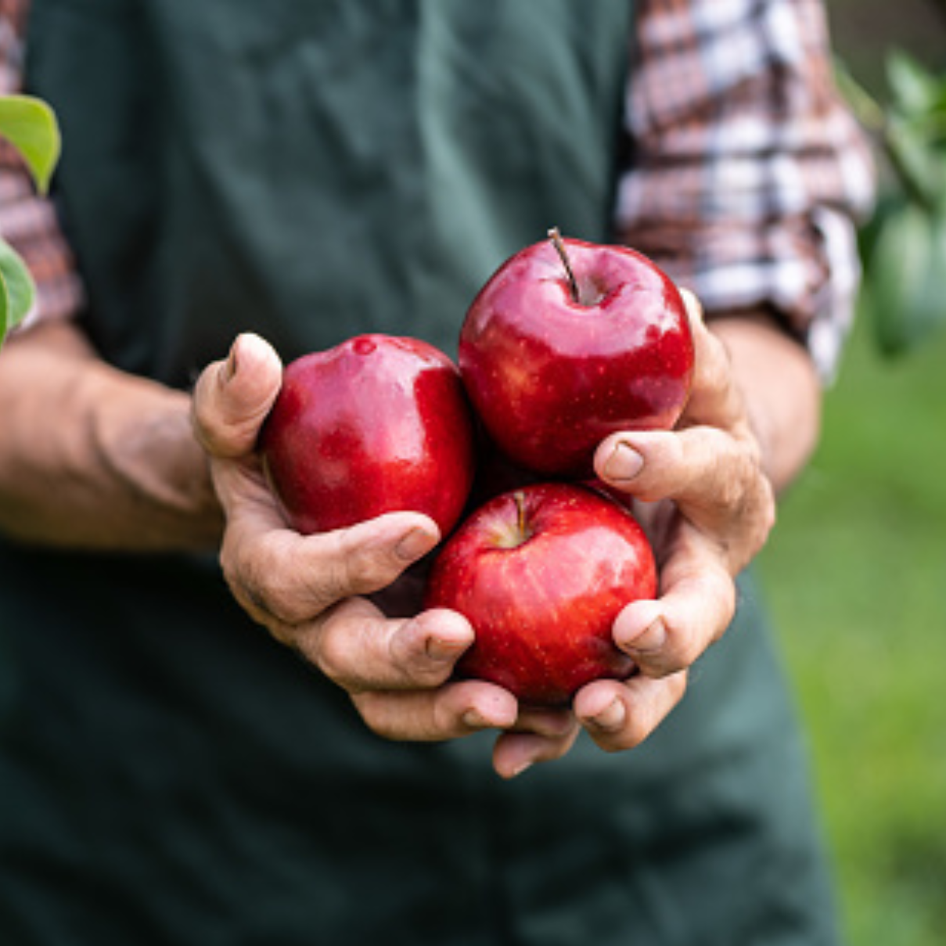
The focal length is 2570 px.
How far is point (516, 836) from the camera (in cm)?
104.5
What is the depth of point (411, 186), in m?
1.018
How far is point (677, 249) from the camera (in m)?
1.069
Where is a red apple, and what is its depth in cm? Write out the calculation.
Pixel: (575, 353)
Edge pixels: (481, 420), (669, 282)
Apparent span = sqrt((669 - 481)**2 + (420 - 282)**2) = 233 px
Actual span ~ 7.5 cm
Depth = focal length * actual span / apparent span = 2570 * 7.5 / 233 = 82.7 cm
